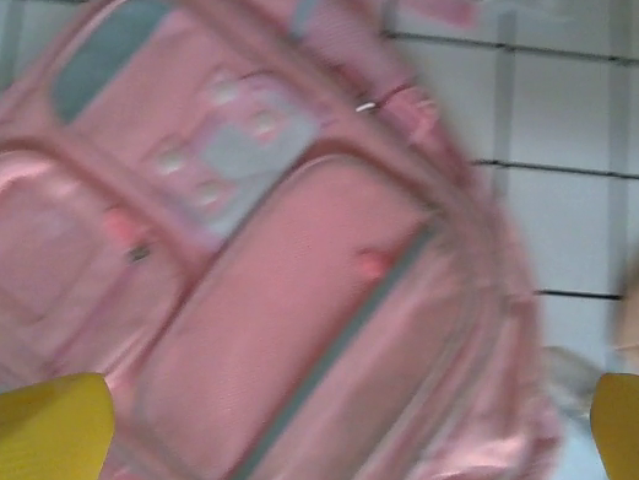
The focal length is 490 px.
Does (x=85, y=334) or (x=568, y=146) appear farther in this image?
(x=568, y=146)

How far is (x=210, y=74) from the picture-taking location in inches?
13.04

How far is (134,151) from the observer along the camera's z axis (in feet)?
1.08

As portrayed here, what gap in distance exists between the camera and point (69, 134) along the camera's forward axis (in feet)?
1.08

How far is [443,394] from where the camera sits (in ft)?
0.97

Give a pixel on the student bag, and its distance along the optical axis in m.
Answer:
(285, 292), 0.303 m

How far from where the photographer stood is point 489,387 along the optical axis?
308 mm

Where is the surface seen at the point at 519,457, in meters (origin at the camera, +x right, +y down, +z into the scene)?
(0.124, 0.135, 0.299)

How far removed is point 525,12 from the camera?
1.281 feet

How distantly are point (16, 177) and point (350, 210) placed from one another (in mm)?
223

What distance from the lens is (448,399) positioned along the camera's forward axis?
0.30m

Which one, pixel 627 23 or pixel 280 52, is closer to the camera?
pixel 280 52

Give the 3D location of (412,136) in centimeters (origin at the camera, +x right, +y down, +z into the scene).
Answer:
(6.3, -7.0, 32.4)

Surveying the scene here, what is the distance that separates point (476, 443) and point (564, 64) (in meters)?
0.31

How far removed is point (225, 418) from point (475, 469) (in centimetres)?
15.8

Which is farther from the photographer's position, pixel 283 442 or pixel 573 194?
pixel 573 194

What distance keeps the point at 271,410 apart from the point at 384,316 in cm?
9.0

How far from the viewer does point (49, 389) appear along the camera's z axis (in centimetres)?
8.4
